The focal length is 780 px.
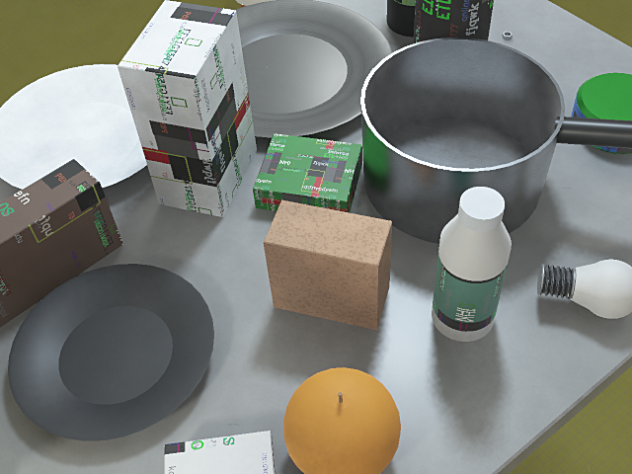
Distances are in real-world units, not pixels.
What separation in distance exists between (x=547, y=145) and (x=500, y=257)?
0.416 feet

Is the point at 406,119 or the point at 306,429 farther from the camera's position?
the point at 406,119

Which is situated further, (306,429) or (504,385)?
(504,385)

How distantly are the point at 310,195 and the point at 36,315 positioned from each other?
0.250 m

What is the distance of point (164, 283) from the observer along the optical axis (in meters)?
0.652

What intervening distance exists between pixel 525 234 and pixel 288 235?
0.228 meters

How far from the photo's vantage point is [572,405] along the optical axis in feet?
1.902

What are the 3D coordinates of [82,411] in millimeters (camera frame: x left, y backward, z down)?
(174, -586, 130)

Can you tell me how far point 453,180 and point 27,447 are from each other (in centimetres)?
38.1

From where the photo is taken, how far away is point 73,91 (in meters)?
0.821

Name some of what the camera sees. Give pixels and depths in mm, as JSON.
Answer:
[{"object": "bulb", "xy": [594, 286], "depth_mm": 600}, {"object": "bottle", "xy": [471, 267], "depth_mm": 545}, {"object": "box", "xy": [10, 258], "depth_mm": 614}]

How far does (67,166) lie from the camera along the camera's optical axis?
25.52 inches

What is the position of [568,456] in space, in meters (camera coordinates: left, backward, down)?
(-0.496, -1.531, 0.432)

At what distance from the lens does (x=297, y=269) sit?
59.5 centimetres

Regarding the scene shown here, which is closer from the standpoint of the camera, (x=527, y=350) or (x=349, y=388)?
(x=349, y=388)

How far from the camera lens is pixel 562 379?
0.593 metres

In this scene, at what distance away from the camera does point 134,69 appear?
0.601 m

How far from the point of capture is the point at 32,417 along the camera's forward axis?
57.7 centimetres
